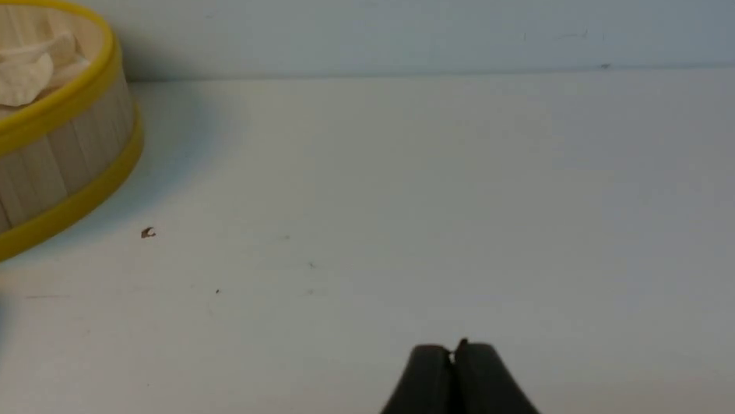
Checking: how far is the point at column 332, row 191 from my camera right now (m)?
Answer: 0.442 m
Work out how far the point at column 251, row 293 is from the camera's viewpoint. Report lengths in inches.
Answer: 14.4 in
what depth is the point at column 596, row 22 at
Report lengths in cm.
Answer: 54.5 cm
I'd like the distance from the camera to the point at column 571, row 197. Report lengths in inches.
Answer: 16.5 in
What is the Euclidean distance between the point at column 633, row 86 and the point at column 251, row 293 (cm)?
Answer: 34.7 cm
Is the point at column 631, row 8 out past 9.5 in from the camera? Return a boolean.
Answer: true
